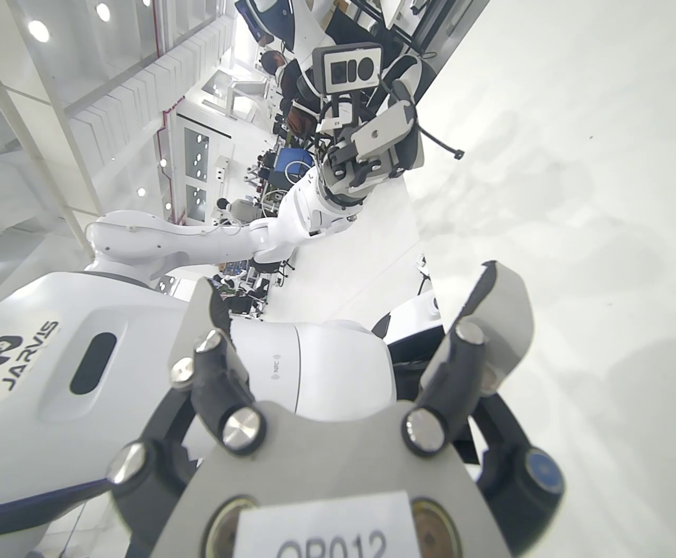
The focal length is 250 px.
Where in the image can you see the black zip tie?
[440, 143]

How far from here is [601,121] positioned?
0.647ft

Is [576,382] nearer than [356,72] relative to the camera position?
Yes

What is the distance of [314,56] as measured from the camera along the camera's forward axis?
0.23 m

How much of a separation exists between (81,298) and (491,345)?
46.0 centimetres

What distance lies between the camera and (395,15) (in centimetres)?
100.6

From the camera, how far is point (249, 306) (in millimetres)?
5135

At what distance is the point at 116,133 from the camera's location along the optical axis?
13.663ft

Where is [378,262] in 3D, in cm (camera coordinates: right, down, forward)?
(28.8, -3.6, 179.5)

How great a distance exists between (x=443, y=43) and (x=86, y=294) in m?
2.27

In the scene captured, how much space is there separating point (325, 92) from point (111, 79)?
614.5 cm

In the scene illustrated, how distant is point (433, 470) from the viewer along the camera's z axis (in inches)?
2.05

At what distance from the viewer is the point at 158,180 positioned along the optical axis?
547.8cm

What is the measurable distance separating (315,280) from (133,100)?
4.70 m

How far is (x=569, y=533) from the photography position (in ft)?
0.50

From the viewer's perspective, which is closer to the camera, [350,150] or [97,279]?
[350,150]

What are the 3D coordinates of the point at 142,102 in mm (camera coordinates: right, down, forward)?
(-3653, -3009, 4300)

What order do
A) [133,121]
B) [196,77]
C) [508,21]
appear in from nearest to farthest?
[508,21], [133,121], [196,77]
